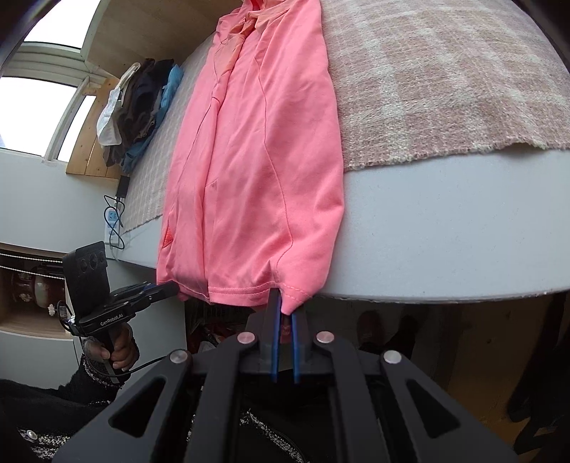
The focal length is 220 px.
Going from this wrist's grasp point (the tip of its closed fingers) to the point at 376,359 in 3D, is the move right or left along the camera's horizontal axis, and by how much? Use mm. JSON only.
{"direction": "right", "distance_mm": 31}

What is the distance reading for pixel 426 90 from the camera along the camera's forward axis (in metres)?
0.091

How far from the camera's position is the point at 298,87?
5.24 inches

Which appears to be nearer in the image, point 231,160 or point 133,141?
point 231,160

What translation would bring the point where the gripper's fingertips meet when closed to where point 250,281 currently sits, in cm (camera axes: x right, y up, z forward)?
(-2.4, 0.9, 0.8)

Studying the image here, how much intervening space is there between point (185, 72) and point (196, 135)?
15.46 inches

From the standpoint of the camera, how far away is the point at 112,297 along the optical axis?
221 mm

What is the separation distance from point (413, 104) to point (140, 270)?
3.000 feet

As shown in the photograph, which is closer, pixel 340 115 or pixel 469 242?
pixel 469 242

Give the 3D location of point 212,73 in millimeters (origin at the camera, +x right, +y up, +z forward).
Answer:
(-109, 245, 247)

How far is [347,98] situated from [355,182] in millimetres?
65

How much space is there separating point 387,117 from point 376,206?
0.057 meters

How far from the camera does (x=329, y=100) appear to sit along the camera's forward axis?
0.124 m

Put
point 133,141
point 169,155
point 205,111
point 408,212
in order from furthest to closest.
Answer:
1. point 133,141
2. point 169,155
3. point 205,111
4. point 408,212

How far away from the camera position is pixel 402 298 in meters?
0.099

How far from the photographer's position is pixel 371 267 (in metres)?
0.111

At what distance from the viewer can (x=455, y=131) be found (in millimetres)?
83

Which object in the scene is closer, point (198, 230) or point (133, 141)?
point (198, 230)

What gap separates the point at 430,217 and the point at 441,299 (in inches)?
1.65

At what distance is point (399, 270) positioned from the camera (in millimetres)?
102

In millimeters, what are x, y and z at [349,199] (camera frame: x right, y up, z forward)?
(37, 22, 123)

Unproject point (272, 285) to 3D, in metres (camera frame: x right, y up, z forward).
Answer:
(-0.007, -0.027, 0.124)

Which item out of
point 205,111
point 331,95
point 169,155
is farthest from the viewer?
point 169,155

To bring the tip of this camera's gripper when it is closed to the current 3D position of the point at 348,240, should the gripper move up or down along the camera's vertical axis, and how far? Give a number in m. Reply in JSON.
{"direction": "up", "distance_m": 0.035}

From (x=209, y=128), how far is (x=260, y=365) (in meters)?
0.230

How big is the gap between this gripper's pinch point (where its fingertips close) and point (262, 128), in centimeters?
12.1

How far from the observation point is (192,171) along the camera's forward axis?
0.717 ft
